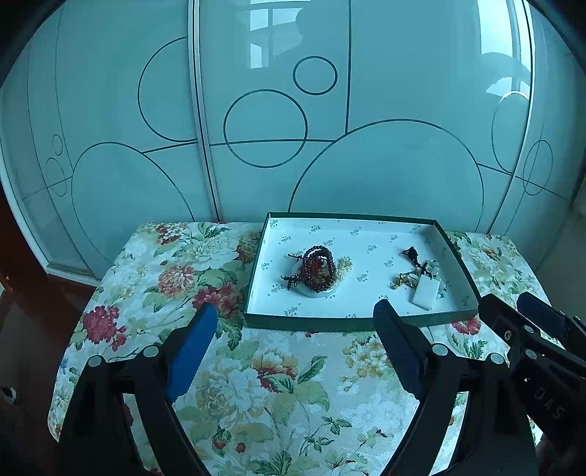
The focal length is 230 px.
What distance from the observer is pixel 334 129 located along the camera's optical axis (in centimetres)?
35.0

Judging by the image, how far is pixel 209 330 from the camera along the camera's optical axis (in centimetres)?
10.2

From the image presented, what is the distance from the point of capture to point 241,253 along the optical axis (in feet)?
1.206

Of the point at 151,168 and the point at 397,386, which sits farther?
the point at 151,168

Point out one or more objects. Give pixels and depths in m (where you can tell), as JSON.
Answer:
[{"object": "shallow green box", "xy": [341, 322], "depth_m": 0.241}, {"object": "flowered cloth", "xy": [278, 388], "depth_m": 0.206}, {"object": "white rectangular pendant", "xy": [425, 295], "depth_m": 0.286}, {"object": "gold chain", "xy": [401, 281]}, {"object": "dark cord", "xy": [414, 255]}]

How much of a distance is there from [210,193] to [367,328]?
388mm

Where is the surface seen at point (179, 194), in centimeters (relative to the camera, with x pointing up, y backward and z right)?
(11.2, -44.6, -26.1)

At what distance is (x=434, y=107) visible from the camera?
297 millimetres

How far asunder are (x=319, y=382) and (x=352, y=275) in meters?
0.167

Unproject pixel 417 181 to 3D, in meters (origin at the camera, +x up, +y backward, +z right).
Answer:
(0.131, -0.399, 0.248)

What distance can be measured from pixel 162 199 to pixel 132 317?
0.968 feet

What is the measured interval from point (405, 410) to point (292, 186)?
1.349 ft

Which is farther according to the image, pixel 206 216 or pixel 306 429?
pixel 206 216

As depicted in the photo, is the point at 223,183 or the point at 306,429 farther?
the point at 223,183

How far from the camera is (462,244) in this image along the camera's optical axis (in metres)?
0.385

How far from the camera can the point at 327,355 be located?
0.237m

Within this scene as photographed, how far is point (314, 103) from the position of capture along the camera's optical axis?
1.058ft

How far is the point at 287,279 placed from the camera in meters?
0.313
